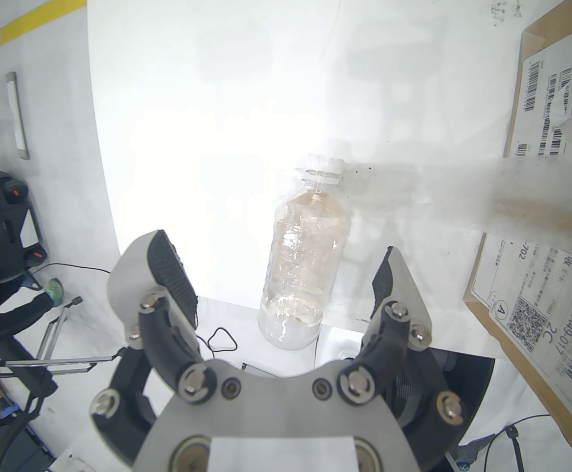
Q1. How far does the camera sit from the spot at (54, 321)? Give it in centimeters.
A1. 145.0

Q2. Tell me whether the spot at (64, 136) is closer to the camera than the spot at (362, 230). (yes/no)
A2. no

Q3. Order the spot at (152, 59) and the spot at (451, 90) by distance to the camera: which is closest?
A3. spot at (451, 90)

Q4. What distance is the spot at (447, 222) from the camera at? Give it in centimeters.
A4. 19.0

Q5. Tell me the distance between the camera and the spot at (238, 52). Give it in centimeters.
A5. 18.7

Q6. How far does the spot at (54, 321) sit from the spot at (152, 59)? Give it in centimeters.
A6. 211.9

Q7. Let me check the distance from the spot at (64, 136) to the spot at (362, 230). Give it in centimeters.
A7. 149.8

